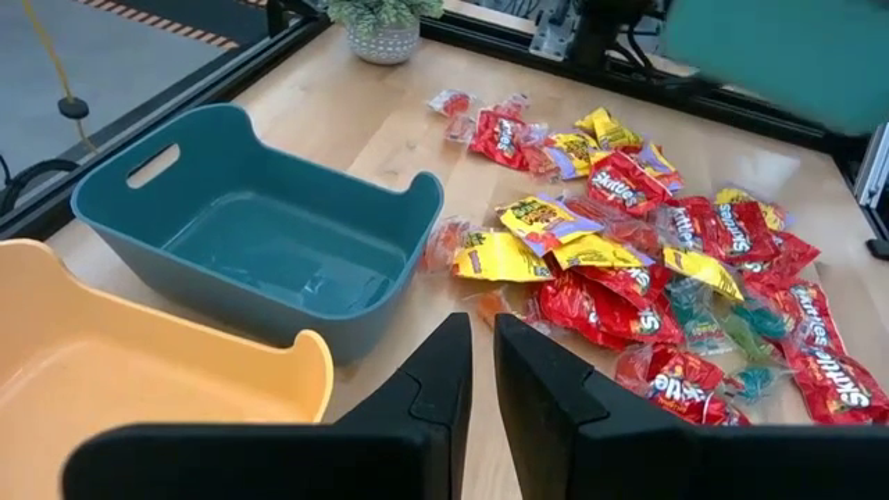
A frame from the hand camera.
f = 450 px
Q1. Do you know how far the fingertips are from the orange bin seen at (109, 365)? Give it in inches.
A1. Something like 10.8 inches.

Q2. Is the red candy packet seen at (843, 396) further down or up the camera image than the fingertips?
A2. In the camera image, the red candy packet seen at (843, 396) appears further down.

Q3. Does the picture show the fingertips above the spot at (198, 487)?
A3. Yes.

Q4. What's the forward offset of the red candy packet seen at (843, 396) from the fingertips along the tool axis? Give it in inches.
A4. 6.8 inches forward.

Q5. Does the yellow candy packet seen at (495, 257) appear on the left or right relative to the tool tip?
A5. Right, as far as I can tell.

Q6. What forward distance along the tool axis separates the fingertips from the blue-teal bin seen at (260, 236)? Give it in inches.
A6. 9.6 inches ahead.

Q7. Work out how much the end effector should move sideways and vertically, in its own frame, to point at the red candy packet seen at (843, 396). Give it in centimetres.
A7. To center the red candy packet seen at (843, 396) on the tool axis, the gripper moves 27.5 centimetres right and 15.1 centimetres down.

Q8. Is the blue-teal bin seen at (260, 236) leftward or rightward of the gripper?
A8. Looks like left.

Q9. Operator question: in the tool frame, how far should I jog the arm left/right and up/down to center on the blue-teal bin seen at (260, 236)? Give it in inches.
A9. The alignment correction needed for the blue-teal bin seen at (260, 236) in the end effector's frame is 6.3 inches left and 2.1 inches down.

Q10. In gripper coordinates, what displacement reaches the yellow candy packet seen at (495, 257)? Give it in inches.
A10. Move 1.0 inches right, 2.8 inches down and 9.6 inches forward.

